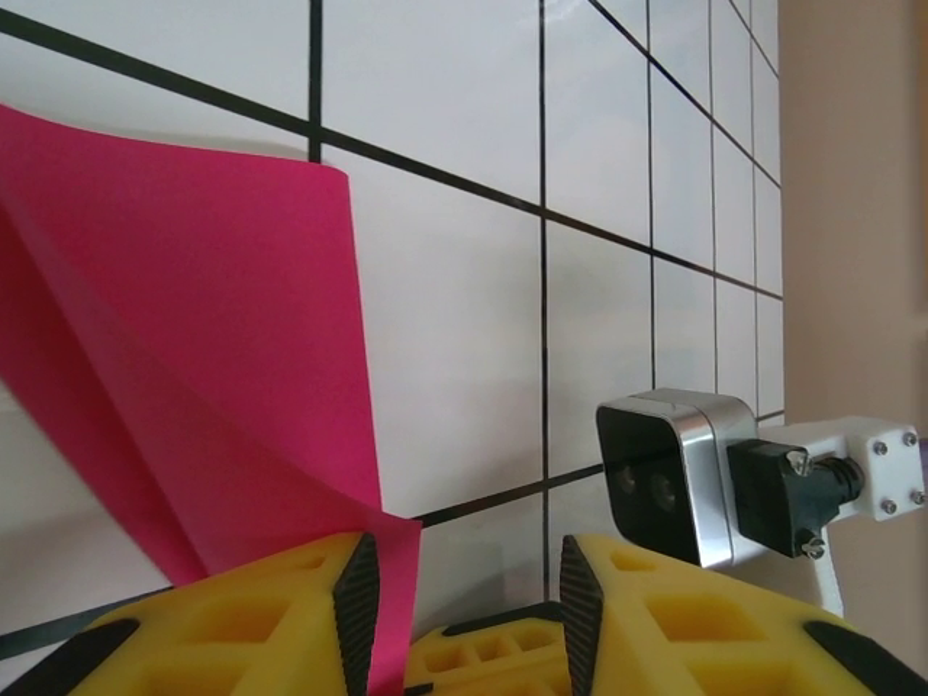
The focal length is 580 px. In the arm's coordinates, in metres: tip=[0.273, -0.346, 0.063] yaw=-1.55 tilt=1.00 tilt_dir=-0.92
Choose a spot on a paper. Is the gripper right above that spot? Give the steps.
Paper: pixel (190, 377)
Going straight down, the gripper lands at: (408, 545)
Error right in the picture ~ -0.022 m
Error up in the picture ~ 0.029 m
Picture right, in the arm's axes = (cos(yaw), sin(yaw)) = (cos(-1.55), sin(-1.55)) = (0.021, -1.000)
Picture up, in the arm's axes = (-sin(yaw), cos(yaw)) = (1.000, 0.021)
Move = error right * picture right + error up * picture up = -0.022 * (0.021, -1.000) + 0.029 * (1.000, 0.021) = (0.029, 0.023) m
Target = tip + move = (0.273, -0.346) + (0.029, 0.023) = (0.302, -0.323) m
Distance to move = sqrt(0.029**2 + 0.023**2) = 0.037 m
Lined up (within 0.02 m)? 0.037 >= 0.02, so no
